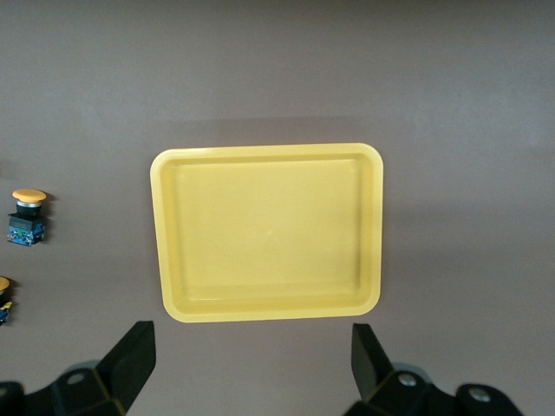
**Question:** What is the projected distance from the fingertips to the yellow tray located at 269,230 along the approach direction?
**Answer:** Looks like 35.8 centimetres.

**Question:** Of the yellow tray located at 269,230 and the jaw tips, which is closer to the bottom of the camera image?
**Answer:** The jaw tips are closer to the bottom edge than the yellow tray located at 269,230.

